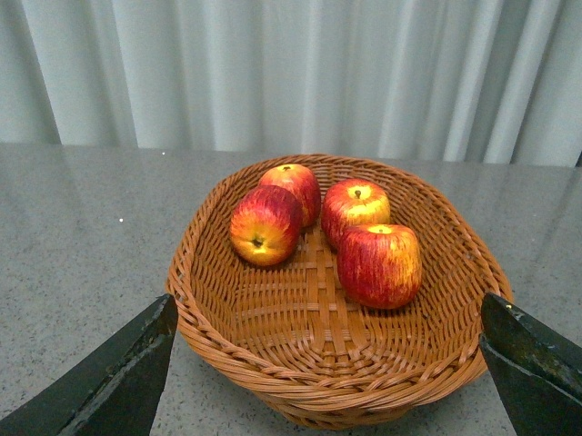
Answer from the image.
1. How far away along the pointing direction is the apple near (265, 220) from the gripper fingertips?
19.4 cm
2. In which direction and by how much should the end effector translate sideways to align with the apple near (265, 220)?
3.0 cm left
